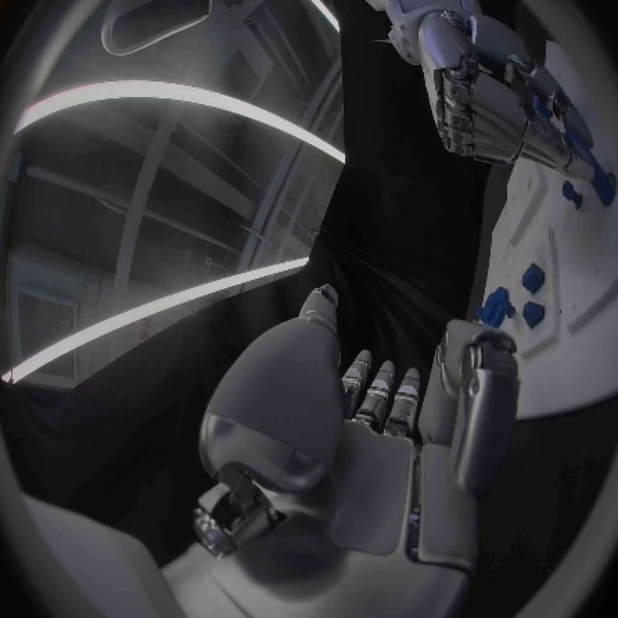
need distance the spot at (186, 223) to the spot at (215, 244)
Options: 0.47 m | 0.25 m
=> 0.47 m
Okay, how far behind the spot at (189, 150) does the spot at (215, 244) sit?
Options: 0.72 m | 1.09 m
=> 0.72 m
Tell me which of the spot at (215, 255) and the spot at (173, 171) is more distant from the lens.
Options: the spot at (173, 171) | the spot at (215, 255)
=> the spot at (215, 255)
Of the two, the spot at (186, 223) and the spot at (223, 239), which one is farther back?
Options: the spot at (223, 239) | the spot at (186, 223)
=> the spot at (223, 239)
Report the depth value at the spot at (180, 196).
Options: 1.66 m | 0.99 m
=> 1.66 m
